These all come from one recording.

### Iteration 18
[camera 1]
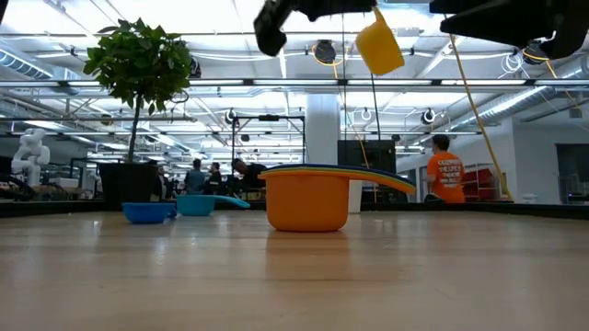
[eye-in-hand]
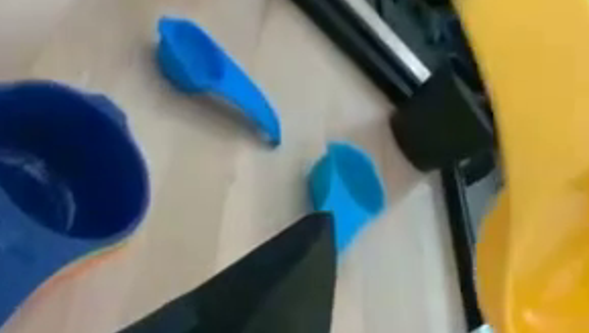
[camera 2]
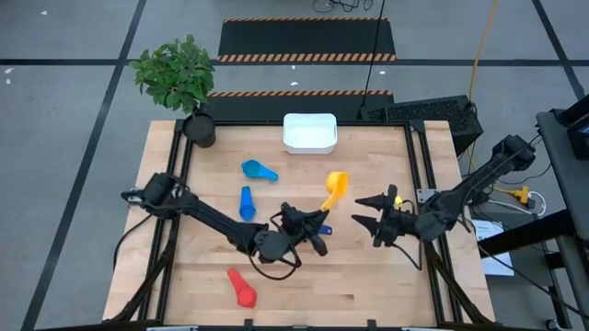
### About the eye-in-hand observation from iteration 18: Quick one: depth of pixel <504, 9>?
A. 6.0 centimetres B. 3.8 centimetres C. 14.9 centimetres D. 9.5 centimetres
C


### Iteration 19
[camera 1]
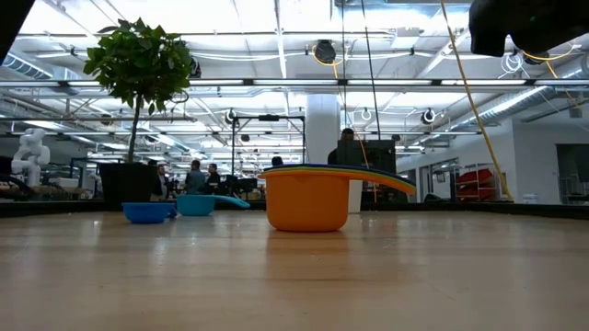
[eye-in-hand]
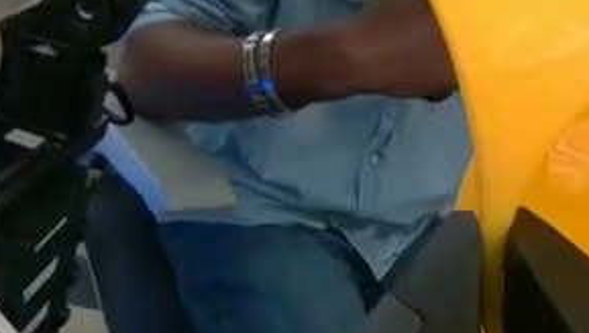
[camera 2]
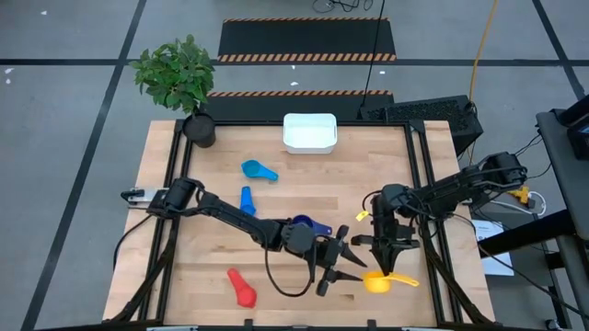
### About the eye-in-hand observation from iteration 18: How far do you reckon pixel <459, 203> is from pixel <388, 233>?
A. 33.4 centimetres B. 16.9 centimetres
B

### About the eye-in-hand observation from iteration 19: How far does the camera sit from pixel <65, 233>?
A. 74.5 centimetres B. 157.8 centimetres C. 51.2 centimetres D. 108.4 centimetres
C

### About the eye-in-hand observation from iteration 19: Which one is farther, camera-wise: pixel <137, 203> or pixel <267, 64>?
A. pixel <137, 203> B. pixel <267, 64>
A

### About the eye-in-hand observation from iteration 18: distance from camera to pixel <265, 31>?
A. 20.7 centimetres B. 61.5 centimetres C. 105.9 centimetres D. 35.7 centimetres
B

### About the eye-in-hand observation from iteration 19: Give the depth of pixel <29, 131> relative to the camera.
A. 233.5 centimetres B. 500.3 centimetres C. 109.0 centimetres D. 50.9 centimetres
D

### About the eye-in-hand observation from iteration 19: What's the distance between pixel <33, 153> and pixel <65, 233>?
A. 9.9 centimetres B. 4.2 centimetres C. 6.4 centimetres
C

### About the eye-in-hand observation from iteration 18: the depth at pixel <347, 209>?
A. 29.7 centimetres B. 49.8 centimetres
B

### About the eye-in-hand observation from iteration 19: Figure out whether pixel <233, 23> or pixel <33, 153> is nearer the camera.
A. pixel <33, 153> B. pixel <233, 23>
A

